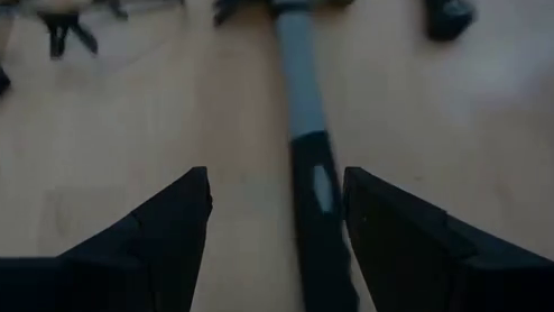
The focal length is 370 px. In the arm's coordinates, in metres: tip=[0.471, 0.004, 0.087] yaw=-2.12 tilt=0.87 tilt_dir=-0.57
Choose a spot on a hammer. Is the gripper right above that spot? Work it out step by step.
Hammer: pixel (301, 83)
Going straight down, the gripper lands at: (254, 241)
Error right in the image ≈ 0.028 m
Error up in the image ≈ 0.090 m
Image right, in the arm's axes = (cos(yaw), sin(yaw)) = (cos(-2.12), sin(-2.12)) = (-0.522, -0.853)
Image up, in the arm's axes = (-sin(yaw), cos(yaw)) = (0.853, -0.522)
Move = error right × image right + error up × image up = 0.028 × (-0.522, -0.853) + 0.090 × (0.853, -0.522) = (0.062, -0.071) m
Goal = tip + move = (0.471, 0.004) + (0.062, -0.071) = (0.533, -0.067) m
Distance to move = √(0.062² + (-0.071)²) = 0.094 m
Lined up (within 0.02 m)? 0.094 ≥ 0.02, so no
